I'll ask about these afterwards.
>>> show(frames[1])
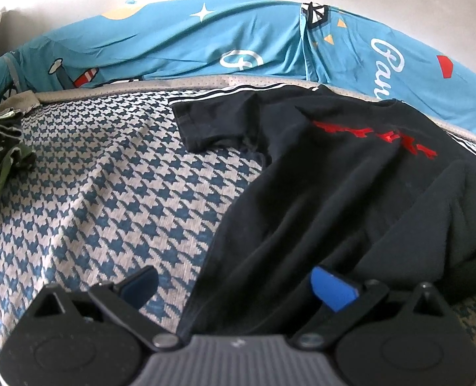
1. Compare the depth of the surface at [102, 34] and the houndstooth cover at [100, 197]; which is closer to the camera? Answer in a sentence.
In the depth comparison of the surface at [102, 34] and the houndstooth cover at [100, 197], the closer one is the houndstooth cover at [100, 197].
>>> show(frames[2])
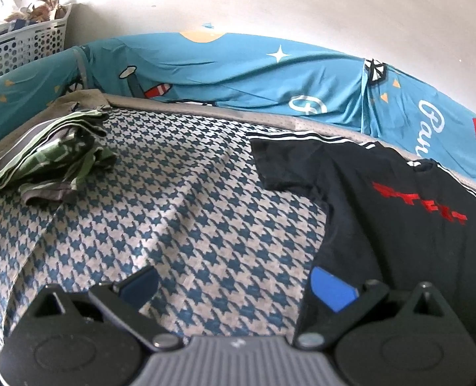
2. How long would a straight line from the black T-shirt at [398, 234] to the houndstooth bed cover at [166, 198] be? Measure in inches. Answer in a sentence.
From the black T-shirt at [398, 234] to the houndstooth bed cover at [166, 198] it is 11.4 inches.
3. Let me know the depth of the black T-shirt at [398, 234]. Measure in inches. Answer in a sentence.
Relative to the camera, the black T-shirt at [398, 234] sits at a depth of 10.1 inches.
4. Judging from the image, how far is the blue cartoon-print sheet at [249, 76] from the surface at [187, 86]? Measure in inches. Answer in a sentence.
From the blue cartoon-print sheet at [249, 76] to the surface at [187, 86] it is 5.3 inches.
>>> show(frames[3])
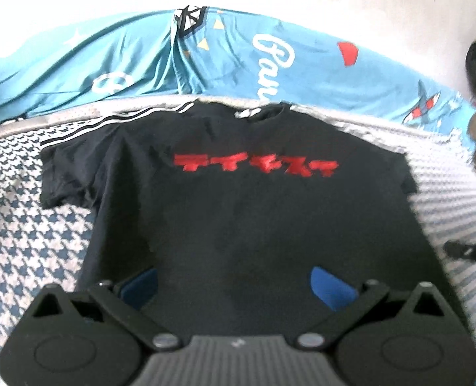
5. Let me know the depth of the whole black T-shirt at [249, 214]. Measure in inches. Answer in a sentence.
The camera is separated from the whole black T-shirt at [249, 214] by 9.3 inches.
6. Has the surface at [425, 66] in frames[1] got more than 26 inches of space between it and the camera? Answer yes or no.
No.
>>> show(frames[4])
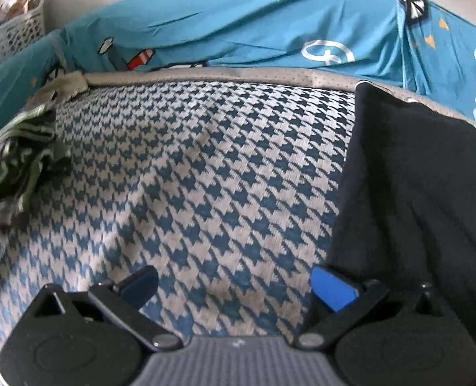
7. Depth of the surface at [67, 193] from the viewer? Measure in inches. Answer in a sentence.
The surface at [67, 193] has a depth from the camera of 8.8 inches.
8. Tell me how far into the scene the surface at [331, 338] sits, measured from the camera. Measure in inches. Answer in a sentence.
Along the camera's viewing axis, the surface at [331, 338] is 2.2 inches out.
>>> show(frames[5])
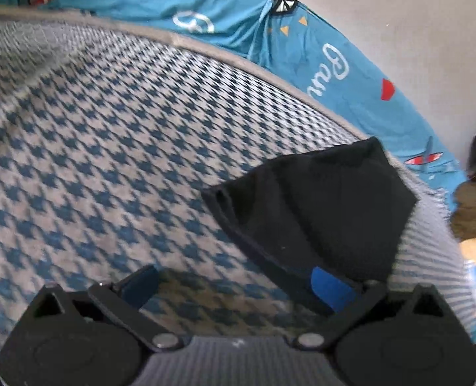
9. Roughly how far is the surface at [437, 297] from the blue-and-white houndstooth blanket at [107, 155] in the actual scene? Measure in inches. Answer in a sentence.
Going straight from the surface at [437, 297] to the blue-and-white houndstooth blanket at [107, 155] covers 9.2 inches.
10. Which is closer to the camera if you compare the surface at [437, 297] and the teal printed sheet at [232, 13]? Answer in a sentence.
Comparing the surface at [437, 297] with the teal printed sheet at [232, 13], the nearer to the camera is the surface at [437, 297].
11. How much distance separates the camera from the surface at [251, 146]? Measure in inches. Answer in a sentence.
The surface at [251, 146] sits 11.1 inches from the camera.
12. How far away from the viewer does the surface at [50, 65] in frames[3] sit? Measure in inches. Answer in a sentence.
The picture puts the surface at [50, 65] in frames[3] at a depth of 11.5 inches.
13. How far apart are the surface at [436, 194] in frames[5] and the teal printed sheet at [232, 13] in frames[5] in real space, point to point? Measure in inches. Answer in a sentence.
The estimated distance from the teal printed sheet at [232, 13] in frames[5] to the surface at [436, 194] in frames[5] is 35.5 inches.
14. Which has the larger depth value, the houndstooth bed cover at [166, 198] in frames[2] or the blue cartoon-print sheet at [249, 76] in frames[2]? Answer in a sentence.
As for the houndstooth bed cover at [166, 198] in frames[2] and the blue cartoon-print sheet at [249, 76] in frames[2], the farther away is the blue cartoon-print sheet.
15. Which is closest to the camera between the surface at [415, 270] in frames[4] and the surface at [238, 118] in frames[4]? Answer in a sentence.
Looking at the surface at [415, 270] in frames[4] and the surface at [238, 118] in frames[4], the camera sits closer to the surface at [415, 270] in frames[4].
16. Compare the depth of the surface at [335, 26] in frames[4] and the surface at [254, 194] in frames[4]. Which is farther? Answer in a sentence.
As for the surface at [335, 26] in frames[4] and the surface at [254, 194] in frames[4], the farther away is the surface at [335, 26] in frames[4].
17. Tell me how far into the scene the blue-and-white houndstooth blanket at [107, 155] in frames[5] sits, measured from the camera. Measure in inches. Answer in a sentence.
From where the picture was taken, the blue-and-white houndstooth blanket at [107, 155] in frames[5] is about 7.2 inches away.
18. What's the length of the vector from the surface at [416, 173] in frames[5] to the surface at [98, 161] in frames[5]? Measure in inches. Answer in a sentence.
The real-world distance between the surface at [416, 173] in frames[5] and the surface at [98, 161] in frames[5] is approximately 33.2 inches.
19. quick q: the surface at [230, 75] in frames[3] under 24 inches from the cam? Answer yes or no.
Yes.
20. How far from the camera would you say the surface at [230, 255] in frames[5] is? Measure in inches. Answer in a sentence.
The camera depth at the surface at [230, 255] in frames[5] is 7.3 inches.
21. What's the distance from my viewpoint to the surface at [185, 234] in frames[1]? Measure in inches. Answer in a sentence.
The camera depth at the surface at [185, 234] in frames[1] is 7.6 inches.
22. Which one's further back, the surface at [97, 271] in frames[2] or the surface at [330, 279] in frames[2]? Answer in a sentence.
Of the surface at [97, 271] in frames[2] and the surface at [330, 279] in frames[2], the camera is farther from the surface at [97, 271] in frames[2].
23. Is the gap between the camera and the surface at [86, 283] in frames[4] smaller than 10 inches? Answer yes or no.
Yes.
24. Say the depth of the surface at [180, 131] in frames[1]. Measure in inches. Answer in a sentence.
The picture puts the surface at [180, 131] in frames[1] at a depth of 11.4 inches.
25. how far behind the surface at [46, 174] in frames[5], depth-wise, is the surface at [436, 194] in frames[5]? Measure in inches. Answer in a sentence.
The surface at [436, 194] in frames[5] is farther from the camera than the surface at [46, 174] in frames[5] by 22.4 inches.
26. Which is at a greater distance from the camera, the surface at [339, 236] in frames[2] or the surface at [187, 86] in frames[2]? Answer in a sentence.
Checking the surface at [339, 236] in frames[2] against the surface at [187, 86] in frames[2], the farther from the camera turns out to be the surface at [187, 86] in frames[2].
